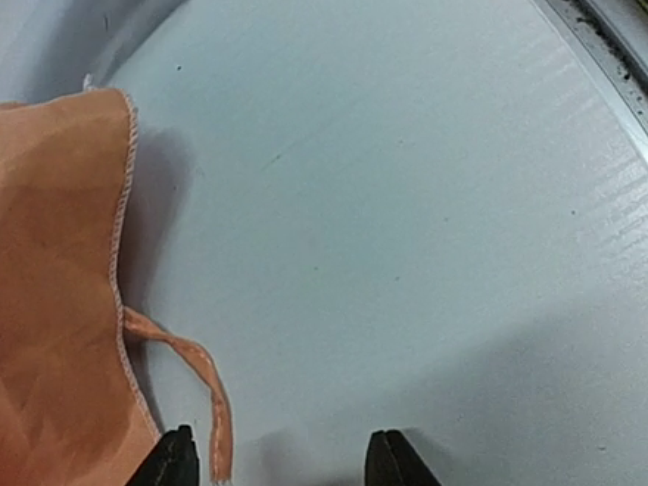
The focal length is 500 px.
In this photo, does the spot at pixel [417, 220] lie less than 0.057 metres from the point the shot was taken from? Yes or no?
No
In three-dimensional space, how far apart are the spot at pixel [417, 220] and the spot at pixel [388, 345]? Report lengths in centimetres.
~3.0 centimetres
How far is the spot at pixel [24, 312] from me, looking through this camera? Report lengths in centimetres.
About 11.9 centimetres from the camera.
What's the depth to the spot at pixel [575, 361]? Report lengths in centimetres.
Close to 9.3 centimetres.
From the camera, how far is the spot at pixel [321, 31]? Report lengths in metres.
The camera is 0.138 metres from the spot at pixel [321, 31].
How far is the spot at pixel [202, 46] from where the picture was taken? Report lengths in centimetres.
16.8 centimetres or so.
